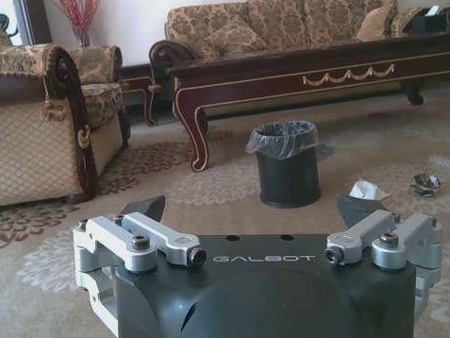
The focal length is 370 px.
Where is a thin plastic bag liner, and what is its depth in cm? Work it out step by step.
Pixel: (284, 140)
Edges: (247, 144), (317, 137)
Apparent span = √((317 − 247)² + (144 − 137)²) = 70 px
Physical span ≈ 23.9 cm
Depth = focal length × physical span ÷ apparent span = 370 × 23.9 ÷ 70 = 126.3 cm
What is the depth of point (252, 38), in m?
3.25
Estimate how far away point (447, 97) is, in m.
2.67
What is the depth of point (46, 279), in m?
1.04
